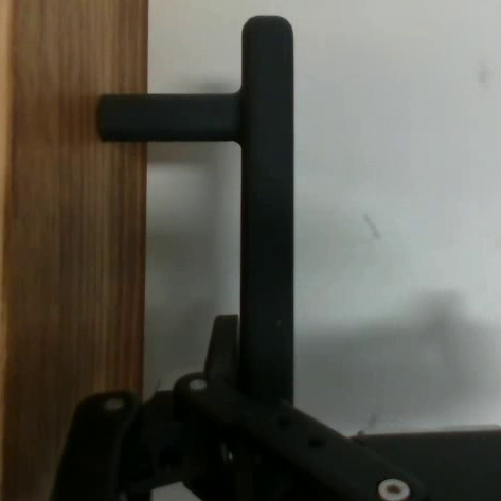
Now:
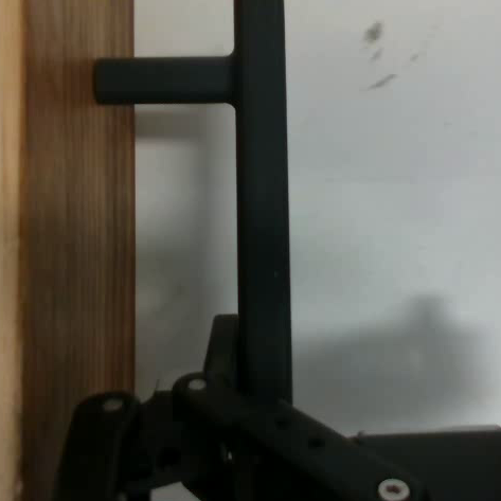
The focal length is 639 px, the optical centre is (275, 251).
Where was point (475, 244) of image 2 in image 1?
out of view
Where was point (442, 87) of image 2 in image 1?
out of view
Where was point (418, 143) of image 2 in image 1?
out of view
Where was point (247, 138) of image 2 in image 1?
moved
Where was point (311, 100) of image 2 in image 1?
out of view
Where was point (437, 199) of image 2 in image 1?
out of view
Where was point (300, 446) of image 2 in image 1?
on the gripper
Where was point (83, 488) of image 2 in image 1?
on the gripper
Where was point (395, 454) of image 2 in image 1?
on the gripper
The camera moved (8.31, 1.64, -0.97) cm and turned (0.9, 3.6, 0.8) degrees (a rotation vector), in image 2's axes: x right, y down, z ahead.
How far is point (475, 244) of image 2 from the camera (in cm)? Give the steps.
Match in image 1: out of view, so can't triangulate
Depth by eye ~ 24.7 cm
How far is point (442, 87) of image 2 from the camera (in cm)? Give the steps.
Match in image 1: out of view, so can't triangulate
Depth by eye ~ 25.3 cm
